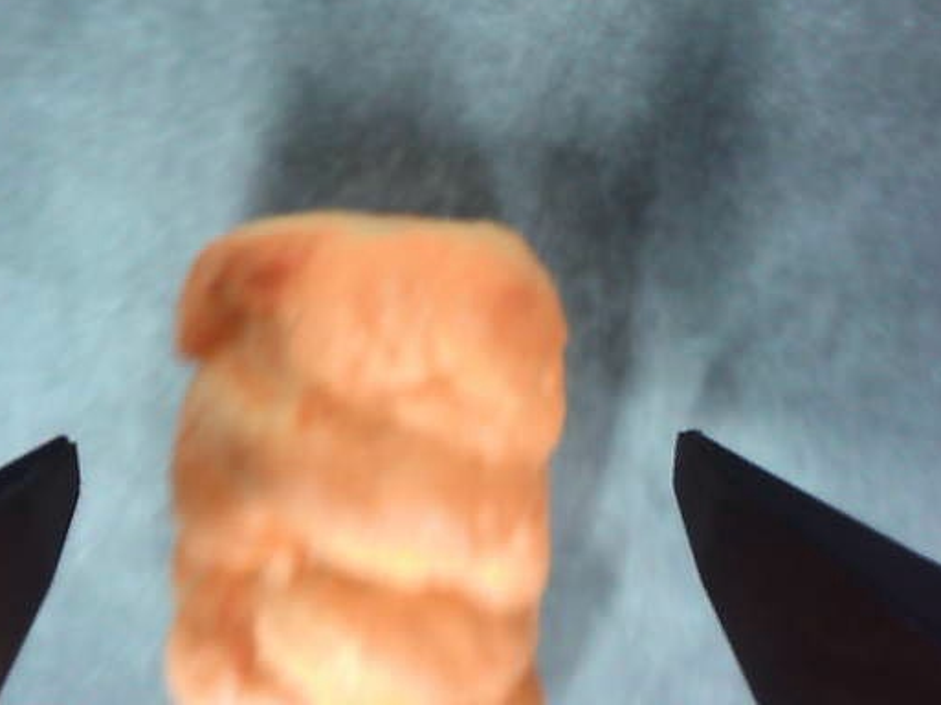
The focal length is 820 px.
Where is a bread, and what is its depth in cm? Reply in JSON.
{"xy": [371, 467], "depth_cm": 10.0}
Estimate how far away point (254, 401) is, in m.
0.107
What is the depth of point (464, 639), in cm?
10.1
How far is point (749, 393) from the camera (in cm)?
13.8
